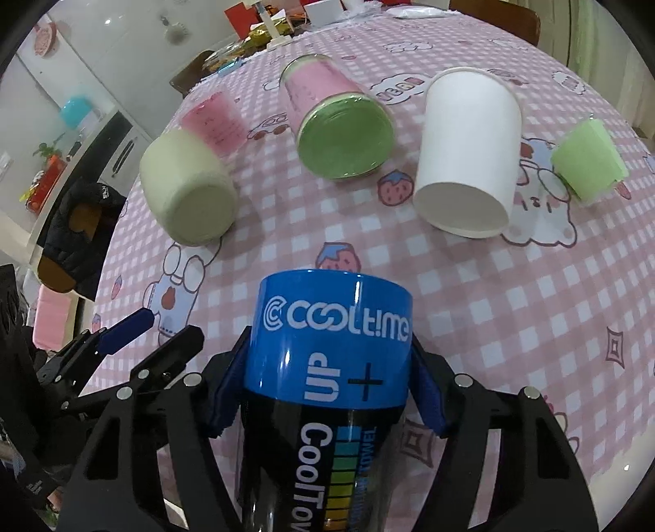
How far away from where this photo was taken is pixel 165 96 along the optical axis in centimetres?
89.9

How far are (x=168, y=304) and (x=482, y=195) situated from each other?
9.34 inches

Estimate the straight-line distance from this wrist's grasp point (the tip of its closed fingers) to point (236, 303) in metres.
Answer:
0.074

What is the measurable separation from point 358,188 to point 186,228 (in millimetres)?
128

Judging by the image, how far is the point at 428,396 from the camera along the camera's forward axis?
78 mm

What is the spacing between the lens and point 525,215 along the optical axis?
12.6 centimetres

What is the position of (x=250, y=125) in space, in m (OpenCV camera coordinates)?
(-0.097, -0.179, 0.274)

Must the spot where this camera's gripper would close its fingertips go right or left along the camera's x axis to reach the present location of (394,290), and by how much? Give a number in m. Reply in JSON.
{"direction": "right", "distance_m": 0.024}

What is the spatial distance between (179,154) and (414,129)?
19.3 centimetres

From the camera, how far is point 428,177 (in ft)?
0.354

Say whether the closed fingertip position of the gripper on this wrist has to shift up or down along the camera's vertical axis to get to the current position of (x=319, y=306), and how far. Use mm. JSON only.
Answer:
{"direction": "up", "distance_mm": 23}

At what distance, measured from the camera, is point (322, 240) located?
16.5 centimetres

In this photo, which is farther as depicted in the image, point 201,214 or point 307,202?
point 307,202

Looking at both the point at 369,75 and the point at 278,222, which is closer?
the point at 278,222

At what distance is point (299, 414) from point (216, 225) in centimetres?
15.3

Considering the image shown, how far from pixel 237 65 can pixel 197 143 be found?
20.47 inches

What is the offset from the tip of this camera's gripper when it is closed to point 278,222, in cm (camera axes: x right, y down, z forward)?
(-3.7, -6.9, 5.5)

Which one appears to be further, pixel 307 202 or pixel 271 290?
pixel 307 202

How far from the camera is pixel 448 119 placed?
4.11 inches

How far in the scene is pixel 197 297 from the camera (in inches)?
7.12

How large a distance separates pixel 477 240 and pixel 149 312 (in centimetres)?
24.7

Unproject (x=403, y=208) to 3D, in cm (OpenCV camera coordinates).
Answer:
(5.0, -3.8, 15.7)

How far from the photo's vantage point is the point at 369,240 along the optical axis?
0.507 ft

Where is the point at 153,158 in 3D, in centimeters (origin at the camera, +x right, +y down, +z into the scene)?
(-14.9, -9.3, 16.5)

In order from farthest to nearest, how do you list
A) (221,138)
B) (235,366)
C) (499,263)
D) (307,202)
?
1. (221,138)
2. (307,202)
3. (499,263)
4. (235,366)

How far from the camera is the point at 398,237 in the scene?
0.149m

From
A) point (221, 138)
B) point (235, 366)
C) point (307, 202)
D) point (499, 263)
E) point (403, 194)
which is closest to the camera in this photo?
point (235, 366)
